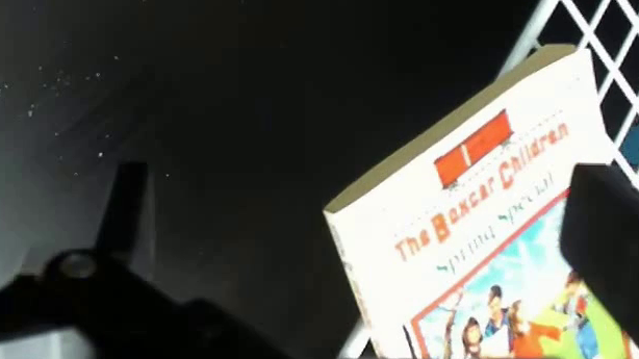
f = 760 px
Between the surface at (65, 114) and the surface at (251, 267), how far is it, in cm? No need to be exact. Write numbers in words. seventeen centimetres
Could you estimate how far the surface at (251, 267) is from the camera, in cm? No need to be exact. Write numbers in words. fifty centimetres
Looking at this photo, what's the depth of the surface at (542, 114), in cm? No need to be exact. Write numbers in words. thirty-two centimetres
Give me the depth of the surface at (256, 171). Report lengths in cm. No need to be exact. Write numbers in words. forty-nine centimetres
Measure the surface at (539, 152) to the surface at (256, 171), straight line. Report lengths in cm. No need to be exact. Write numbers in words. twenty-one centimetres
